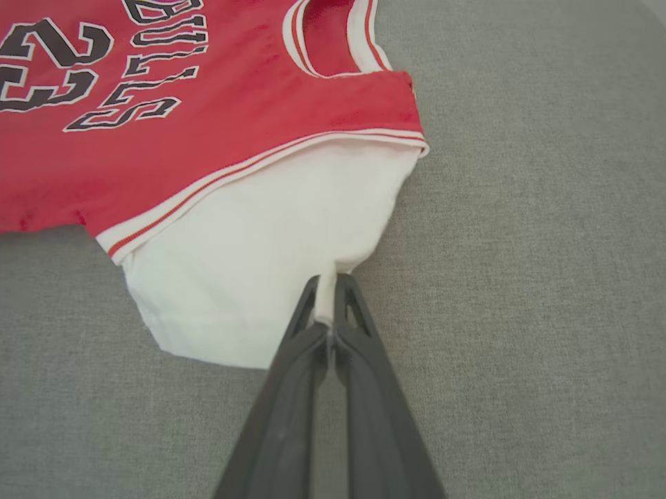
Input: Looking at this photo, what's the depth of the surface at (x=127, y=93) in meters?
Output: 0.227 m.
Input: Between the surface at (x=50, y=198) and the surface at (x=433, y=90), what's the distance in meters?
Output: 0.242 m.
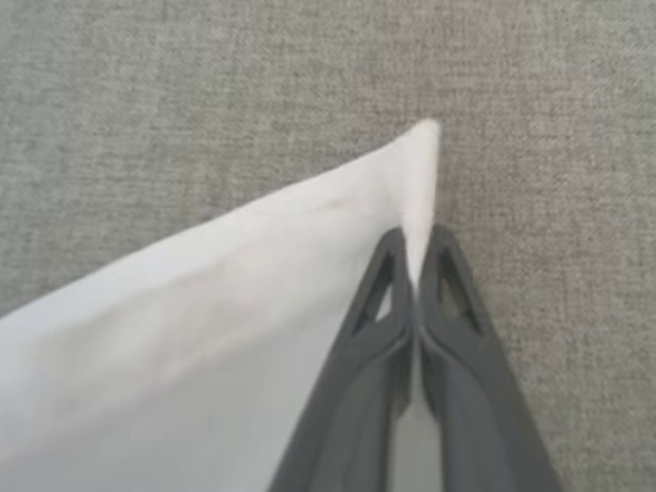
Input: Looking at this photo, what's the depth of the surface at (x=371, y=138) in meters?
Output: 0.111 m.
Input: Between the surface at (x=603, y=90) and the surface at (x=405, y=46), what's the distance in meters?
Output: 0.041 m.
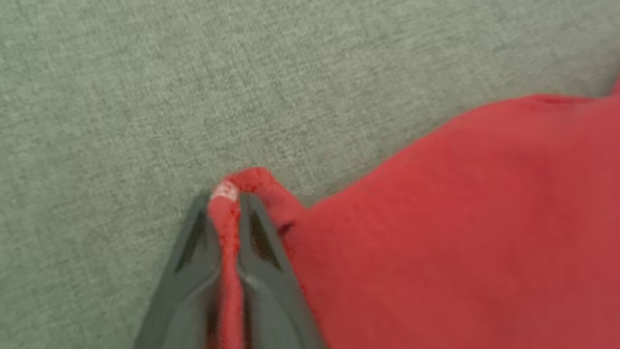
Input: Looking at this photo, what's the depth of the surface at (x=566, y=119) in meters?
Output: 0.128 m.
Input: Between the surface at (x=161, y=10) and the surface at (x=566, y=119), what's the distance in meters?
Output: 0.109 m.
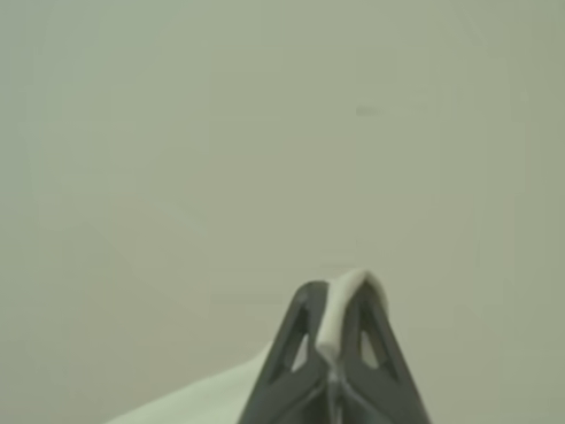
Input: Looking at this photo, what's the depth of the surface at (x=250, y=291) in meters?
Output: 0.355 m.
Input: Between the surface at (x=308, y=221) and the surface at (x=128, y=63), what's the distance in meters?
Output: 0.163 m.
